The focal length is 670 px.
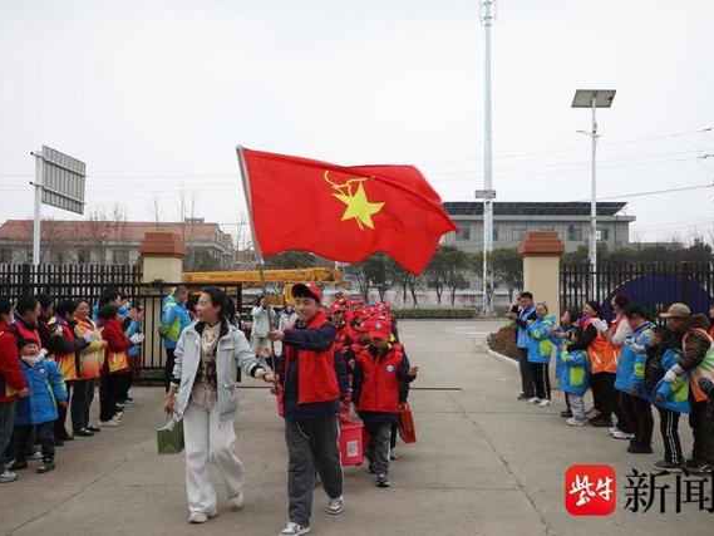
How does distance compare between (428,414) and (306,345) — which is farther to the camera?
(428,414)

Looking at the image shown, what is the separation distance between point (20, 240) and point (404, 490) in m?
49.2

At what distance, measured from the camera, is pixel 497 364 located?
16244 mm

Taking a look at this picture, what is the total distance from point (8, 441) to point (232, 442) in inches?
98.5

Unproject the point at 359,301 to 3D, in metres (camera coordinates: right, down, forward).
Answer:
(0.05, 0.63, 12.49)

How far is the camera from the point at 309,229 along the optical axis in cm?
586

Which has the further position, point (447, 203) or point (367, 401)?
point (447, 203)

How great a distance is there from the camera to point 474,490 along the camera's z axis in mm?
6077

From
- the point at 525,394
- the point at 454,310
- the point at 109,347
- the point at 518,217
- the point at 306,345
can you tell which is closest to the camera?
the point at 306,345

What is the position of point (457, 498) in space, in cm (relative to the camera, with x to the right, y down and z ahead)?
(87, 200, 581)

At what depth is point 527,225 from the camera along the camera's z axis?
6836 centimetres

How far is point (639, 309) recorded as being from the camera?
7.80 m

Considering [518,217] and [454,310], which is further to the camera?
[518,217]

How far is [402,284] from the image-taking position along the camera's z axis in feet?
167

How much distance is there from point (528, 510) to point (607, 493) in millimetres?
920

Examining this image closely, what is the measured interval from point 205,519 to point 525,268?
9.28 meters

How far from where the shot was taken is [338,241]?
5863 mm

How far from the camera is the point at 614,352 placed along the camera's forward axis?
8.90 metres

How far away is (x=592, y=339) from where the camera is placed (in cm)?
913

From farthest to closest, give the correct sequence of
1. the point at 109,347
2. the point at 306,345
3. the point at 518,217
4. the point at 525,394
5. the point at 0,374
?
the point at 518,217, the point at 525,394, the point at 109,347, the point at 0,374, the point at 306,345

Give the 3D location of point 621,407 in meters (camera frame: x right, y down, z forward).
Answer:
(3.17, 1.67, 8.01)

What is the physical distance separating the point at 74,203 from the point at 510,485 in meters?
19.0

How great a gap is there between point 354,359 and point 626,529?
274cm
